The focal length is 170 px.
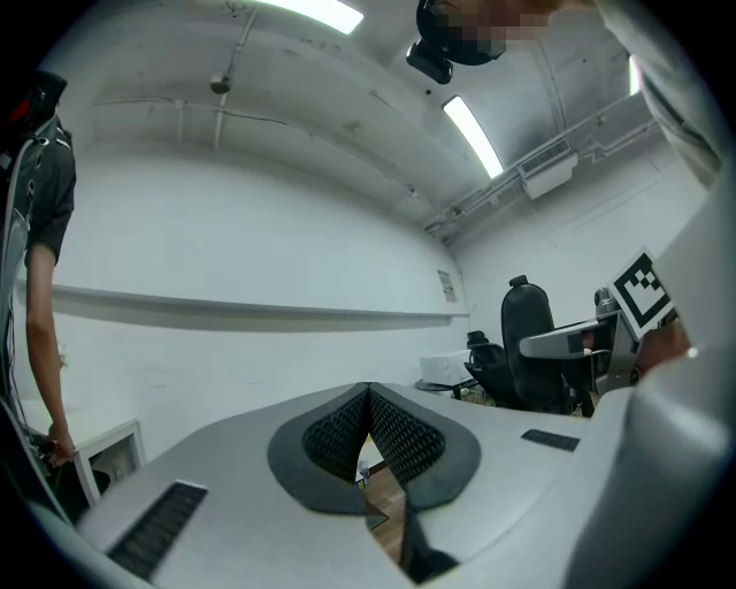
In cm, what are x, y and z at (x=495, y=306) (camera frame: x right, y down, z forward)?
(246.2, 23.4, 294.5)

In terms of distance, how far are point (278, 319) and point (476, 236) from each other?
13.696 ft

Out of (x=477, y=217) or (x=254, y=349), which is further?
(x=477, y=217)

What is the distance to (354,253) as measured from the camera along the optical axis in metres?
1.838

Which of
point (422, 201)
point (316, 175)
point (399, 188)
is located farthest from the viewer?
point (422, 201)

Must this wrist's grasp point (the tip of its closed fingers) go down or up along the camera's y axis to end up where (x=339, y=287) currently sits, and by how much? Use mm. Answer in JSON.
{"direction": "up", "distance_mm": 122}

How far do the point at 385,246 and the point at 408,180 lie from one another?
1.247 meters

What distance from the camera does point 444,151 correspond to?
6.516ft

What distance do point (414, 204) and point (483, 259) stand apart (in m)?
1.947

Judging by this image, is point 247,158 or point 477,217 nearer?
point 247,158

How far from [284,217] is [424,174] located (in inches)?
87.94

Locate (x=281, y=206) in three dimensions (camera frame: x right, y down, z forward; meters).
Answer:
(-0.838, -0.846, 1.456)

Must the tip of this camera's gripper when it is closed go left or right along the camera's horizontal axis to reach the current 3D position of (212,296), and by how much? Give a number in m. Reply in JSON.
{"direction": "left", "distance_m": 0.993}

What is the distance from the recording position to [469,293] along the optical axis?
3416 millimetres

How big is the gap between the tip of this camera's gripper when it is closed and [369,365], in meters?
1.568

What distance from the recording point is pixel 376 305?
1746 mm

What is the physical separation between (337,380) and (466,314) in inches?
114.50

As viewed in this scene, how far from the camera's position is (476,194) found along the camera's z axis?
2.606 metres

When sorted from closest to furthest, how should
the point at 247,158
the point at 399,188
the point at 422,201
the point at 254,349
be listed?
the point at 254,349, the point at 247,158, the point at 399,188, the point at 422,201

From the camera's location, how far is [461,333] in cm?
291.7

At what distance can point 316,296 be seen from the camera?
136.5cm

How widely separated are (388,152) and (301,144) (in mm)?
1151

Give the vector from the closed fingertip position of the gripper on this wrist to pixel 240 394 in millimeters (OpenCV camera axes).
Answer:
(-825, 584, 763)

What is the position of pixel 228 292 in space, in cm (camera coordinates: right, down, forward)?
(-91.3, -1.2, 94.9)

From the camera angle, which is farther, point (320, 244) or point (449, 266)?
point (449, 266)

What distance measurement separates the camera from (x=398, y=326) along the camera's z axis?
2002mm

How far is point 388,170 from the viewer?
213.9 cm
